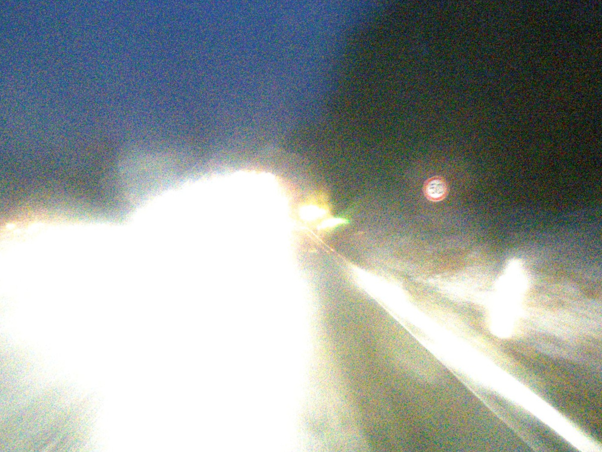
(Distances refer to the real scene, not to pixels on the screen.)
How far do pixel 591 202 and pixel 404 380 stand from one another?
968 cm

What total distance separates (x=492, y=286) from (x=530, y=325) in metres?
0.70

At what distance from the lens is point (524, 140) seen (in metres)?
19.6

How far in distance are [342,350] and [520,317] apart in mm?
2477

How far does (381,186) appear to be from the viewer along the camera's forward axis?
17.3 meters

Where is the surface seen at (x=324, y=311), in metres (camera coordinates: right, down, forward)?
(0.40, 1.39, 11.76)

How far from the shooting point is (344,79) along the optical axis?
2055 inches

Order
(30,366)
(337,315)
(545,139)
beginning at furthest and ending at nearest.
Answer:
(545,139), (337,315), (30,366)

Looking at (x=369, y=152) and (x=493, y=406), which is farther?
(x=369, y=152)

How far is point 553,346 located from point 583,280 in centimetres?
238

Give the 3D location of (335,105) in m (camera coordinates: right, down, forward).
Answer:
(2.68, -8.87, 53.19)

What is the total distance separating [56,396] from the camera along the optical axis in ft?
19.8

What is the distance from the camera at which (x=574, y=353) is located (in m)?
7.64

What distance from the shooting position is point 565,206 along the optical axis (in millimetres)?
15851

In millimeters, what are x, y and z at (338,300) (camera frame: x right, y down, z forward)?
(747, 1402, 13521)

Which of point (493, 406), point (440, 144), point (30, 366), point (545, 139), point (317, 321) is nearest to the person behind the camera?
point (493, 406)

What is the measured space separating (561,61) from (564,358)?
11.5 metres

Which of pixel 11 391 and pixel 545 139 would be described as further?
pixel 545 139

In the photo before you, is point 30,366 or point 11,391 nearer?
point 11,391

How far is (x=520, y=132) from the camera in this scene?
19.4 meters

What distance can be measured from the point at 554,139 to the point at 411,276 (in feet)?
15.7

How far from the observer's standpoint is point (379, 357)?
25.8 ft

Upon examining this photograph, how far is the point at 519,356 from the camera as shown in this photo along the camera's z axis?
7700 mm
